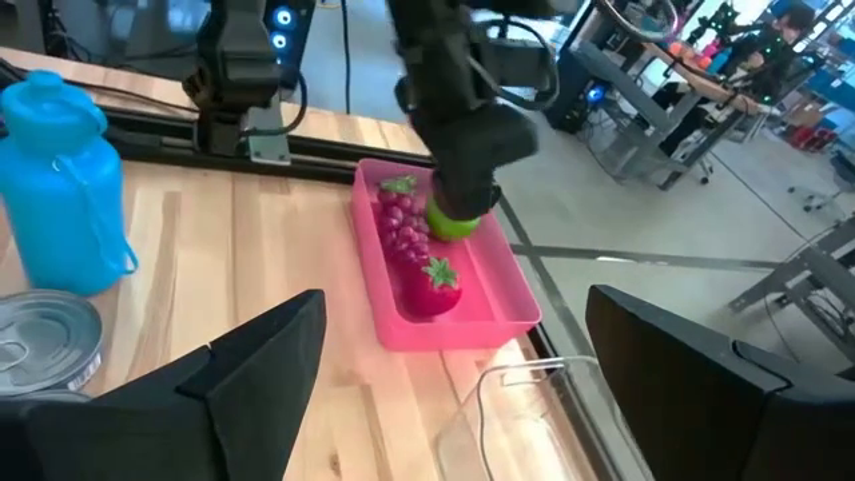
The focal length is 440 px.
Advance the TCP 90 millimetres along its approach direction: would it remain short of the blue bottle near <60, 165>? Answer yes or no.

yes

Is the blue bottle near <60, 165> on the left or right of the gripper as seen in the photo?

left

